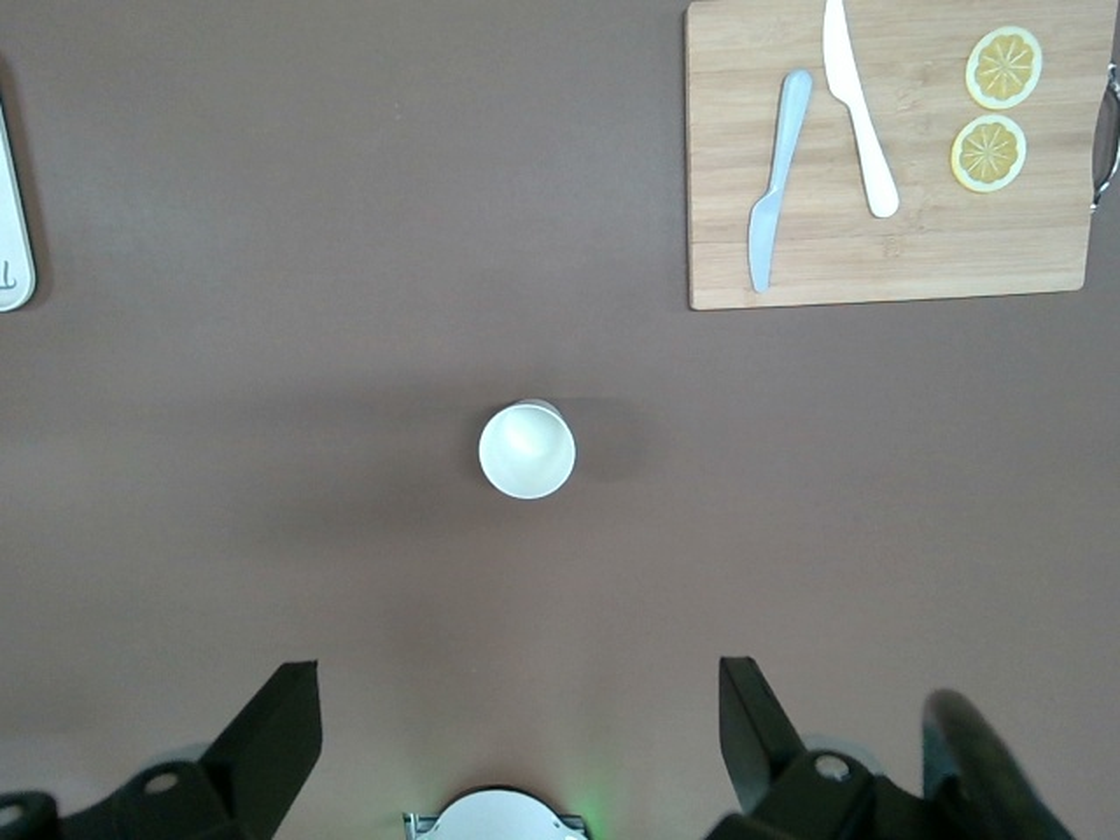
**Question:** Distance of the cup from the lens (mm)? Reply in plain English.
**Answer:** I'd estimate 583 millimetres.

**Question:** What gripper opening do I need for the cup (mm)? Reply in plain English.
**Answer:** 77 millimetres wide.

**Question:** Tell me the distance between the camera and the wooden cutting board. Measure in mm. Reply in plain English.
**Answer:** Close to 564 millimetres.

